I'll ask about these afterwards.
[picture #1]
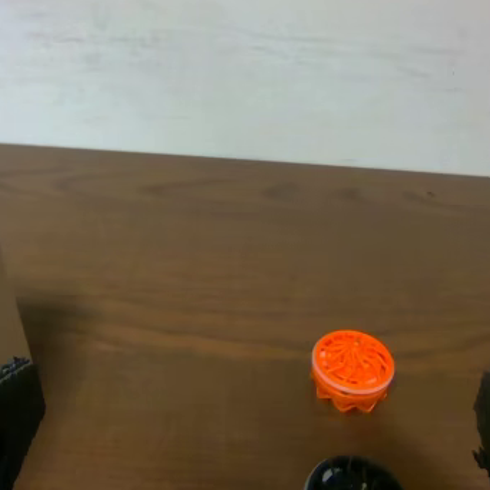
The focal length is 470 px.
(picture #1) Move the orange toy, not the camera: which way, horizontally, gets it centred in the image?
Left
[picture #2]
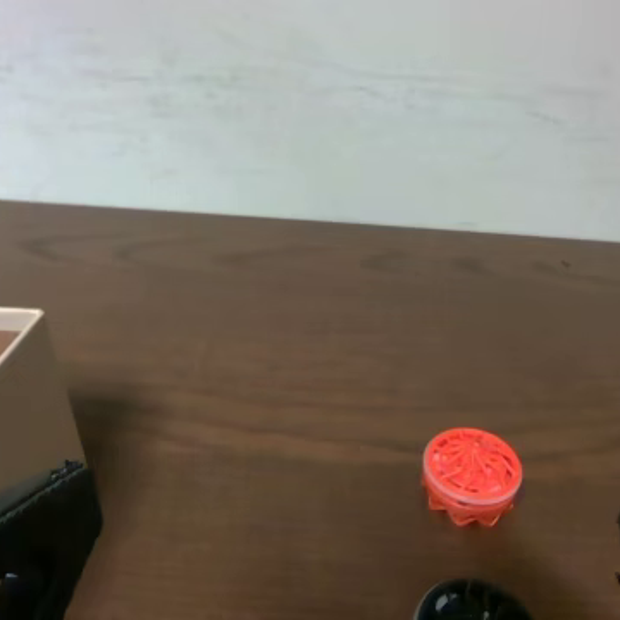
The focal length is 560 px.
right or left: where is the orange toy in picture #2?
Right
